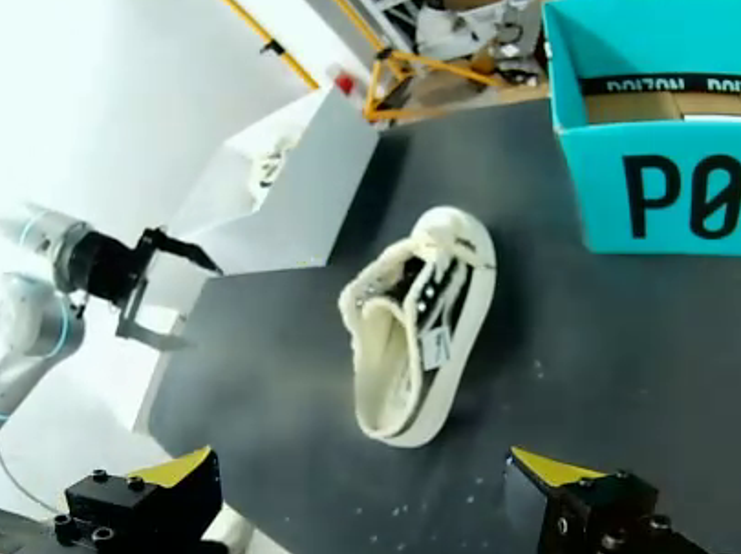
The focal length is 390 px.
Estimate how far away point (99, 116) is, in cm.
119.4
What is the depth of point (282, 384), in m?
0.517
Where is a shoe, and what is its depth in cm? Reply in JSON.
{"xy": [412, 309], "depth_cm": 32.1}
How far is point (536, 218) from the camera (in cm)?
39.0
